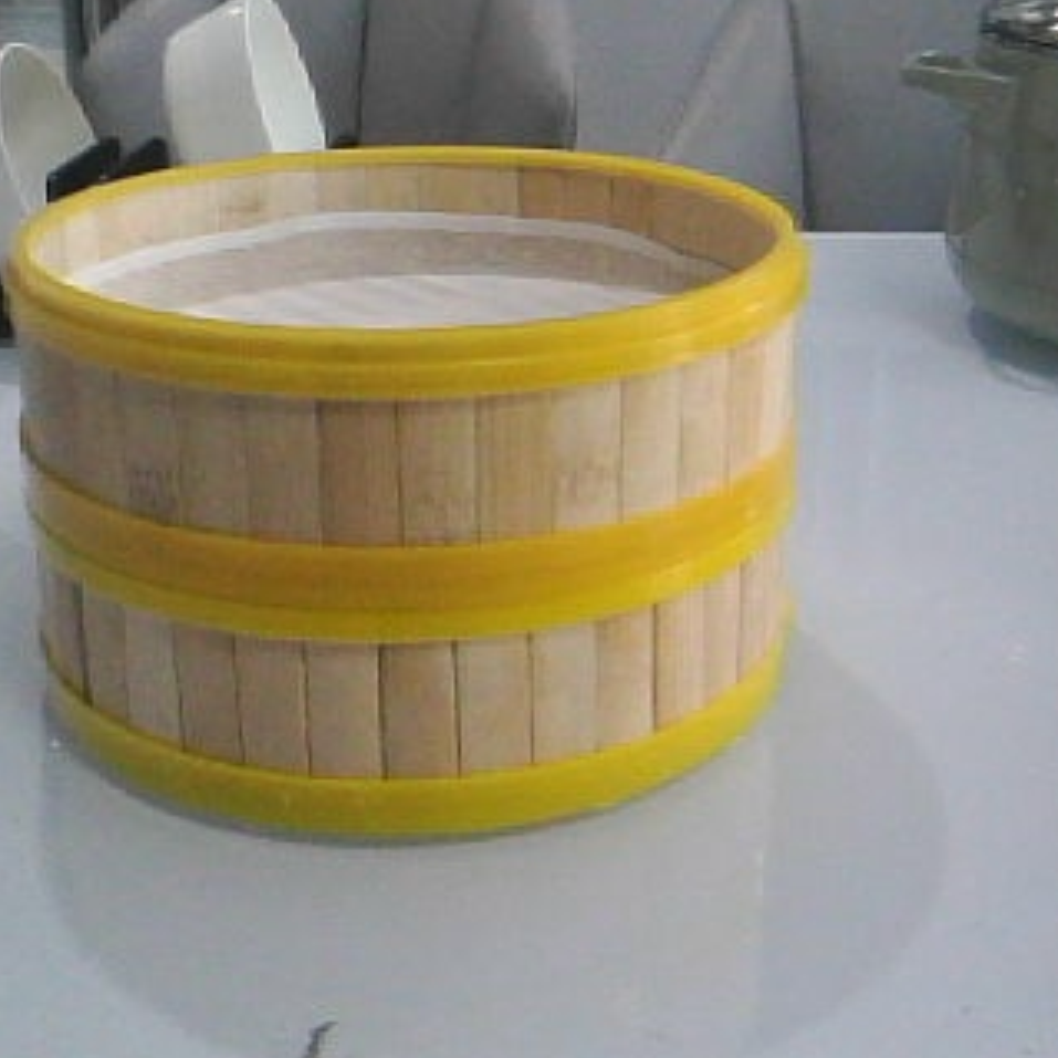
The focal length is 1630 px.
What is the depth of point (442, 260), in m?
0.559
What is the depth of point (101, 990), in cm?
35.7
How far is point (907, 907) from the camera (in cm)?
38.3
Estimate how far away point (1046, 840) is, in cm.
40.6
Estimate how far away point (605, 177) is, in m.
0.536
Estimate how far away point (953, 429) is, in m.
0.665
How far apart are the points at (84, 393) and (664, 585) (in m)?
0.147
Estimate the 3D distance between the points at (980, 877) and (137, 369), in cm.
23.2
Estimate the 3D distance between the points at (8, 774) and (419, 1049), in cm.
15.6
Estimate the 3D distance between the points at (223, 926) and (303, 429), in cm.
11.6
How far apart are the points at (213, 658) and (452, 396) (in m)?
0.089
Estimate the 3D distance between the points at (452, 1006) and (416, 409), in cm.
13.0
